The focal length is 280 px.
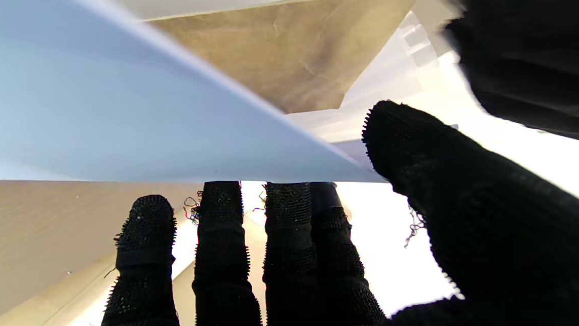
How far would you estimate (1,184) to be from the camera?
0.630 feet

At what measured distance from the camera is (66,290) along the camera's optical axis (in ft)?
1.22

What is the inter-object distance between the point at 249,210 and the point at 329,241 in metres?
0.30

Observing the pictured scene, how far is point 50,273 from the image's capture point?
1.048ft

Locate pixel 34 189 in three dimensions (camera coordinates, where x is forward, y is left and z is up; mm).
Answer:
(214, 200, -21)

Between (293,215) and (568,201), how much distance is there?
3.74 inches

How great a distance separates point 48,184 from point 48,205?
0.03m

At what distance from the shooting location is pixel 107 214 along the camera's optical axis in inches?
11.93

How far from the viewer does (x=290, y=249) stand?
123 millimetres

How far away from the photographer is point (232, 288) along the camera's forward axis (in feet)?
0.38

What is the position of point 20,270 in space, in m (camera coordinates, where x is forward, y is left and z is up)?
(0.280, 0.276, -0.111)

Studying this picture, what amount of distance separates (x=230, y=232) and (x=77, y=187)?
195 mm

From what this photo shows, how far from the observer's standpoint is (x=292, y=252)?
0.401ft

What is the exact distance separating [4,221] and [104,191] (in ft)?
0.24

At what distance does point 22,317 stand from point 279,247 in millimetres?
430

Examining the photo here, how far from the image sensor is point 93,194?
0.26 meters

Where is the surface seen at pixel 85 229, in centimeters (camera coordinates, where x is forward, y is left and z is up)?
(29.9, 22.2, -7.2)

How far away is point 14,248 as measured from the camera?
25.0 centimetres

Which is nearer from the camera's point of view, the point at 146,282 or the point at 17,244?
the point at 146,282
